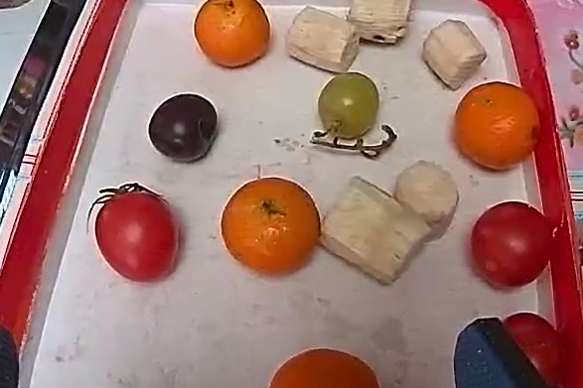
**Question:** From the camera's viewpoint, would 'go left of the dark plum' be a good hint for finding the green grape @ (348,103)? Format: JSON
**Answer:** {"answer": "no"}

**Question:** To carry something from the dark plum over to the green grape @ (348,103), which direction in the camera image does the arm travel, left or right? Format: JSON
**Answer:** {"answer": "right"}

